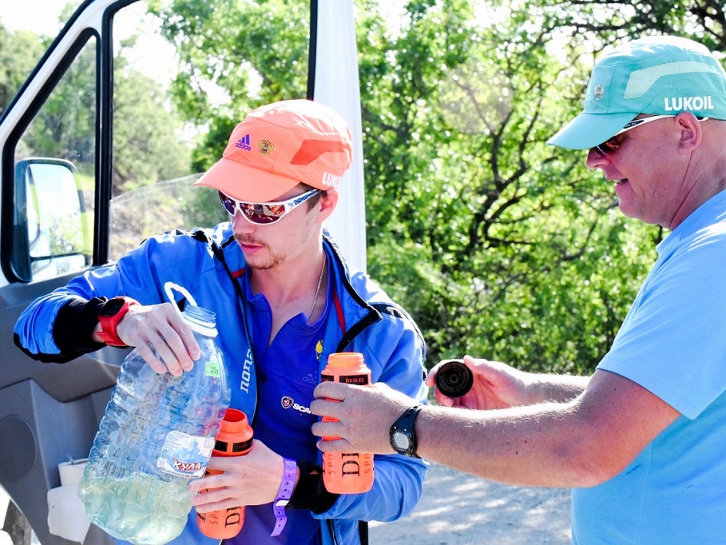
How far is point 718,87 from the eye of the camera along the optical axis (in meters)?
1.84

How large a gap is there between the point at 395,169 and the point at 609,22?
2.62m

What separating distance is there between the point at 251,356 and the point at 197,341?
9.0 inches

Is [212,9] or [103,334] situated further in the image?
[212,9]

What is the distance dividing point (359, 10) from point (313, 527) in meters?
7.13

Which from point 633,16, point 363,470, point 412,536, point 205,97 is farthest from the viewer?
point 633,16

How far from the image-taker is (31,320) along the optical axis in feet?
7.60

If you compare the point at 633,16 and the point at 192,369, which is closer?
the point at 192,369

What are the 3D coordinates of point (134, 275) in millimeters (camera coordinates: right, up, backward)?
(-633, -8, -2423)

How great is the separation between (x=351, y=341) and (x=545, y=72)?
738 centimetres

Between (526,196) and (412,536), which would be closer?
(412,536)

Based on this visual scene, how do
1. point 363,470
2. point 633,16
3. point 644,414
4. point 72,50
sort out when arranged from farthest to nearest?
point 633,16 > point 72,50 > point 363,470 > point 644,414

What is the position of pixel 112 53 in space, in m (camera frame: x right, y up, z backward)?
(-0.91, 0.79, -3.16)

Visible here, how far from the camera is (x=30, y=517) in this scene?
9.78ft

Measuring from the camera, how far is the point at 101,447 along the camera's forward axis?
2.62 meters

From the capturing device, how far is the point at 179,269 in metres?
2.43

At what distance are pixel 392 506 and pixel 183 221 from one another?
174cm

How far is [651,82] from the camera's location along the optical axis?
183 cm

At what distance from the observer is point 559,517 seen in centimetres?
514

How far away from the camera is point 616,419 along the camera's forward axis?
4.95ft

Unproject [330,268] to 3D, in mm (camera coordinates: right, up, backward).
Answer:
(-96, 13, -2546)

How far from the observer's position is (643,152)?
73.3 inches

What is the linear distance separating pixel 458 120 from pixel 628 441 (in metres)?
7.90
